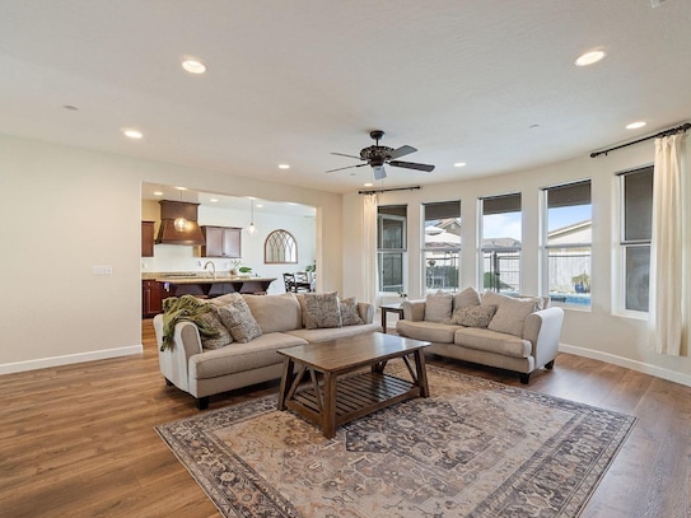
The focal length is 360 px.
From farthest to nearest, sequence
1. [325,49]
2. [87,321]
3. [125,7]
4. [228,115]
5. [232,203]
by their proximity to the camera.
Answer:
[232,203], [87,321], [228,115], [325,49], [125,7]

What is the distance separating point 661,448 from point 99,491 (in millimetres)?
3720

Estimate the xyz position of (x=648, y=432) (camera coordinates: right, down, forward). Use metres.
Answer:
(2.37, 1.36, 2.86)

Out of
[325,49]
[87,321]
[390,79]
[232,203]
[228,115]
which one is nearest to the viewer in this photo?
[325,49]

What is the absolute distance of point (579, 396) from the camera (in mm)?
3606

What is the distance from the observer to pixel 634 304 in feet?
15.7

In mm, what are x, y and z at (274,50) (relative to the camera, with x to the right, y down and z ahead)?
(-498, -1444, 2472)

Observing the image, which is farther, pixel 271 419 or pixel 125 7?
pixel 271 419

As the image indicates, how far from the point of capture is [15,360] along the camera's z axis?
4.10 meters

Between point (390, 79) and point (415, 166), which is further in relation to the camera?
point (415, 166)

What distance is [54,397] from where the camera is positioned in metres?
3.33

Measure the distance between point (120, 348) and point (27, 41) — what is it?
12.4 ft

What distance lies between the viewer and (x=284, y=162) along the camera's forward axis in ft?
17.3

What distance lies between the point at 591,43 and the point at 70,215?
5.64 metres

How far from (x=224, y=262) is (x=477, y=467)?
8861mm

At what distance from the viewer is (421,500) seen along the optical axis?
1.99 m

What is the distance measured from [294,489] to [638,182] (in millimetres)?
5414

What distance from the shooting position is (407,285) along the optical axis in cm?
743

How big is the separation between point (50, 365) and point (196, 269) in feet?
17.0

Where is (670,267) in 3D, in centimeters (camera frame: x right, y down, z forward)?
(355, 10, 403)

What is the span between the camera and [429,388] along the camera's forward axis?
12.2 ft

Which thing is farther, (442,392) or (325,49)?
(442,392)

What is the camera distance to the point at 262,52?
2502 millimetres
